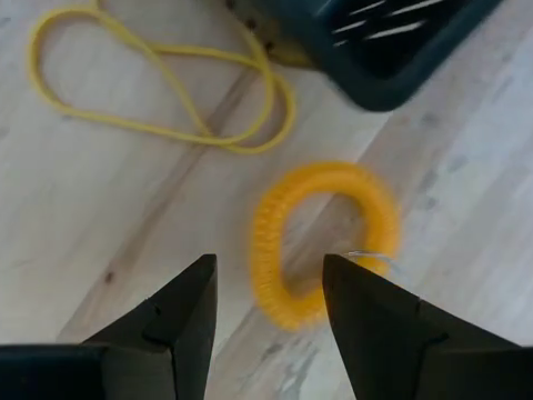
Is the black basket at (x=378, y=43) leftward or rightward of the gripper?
right

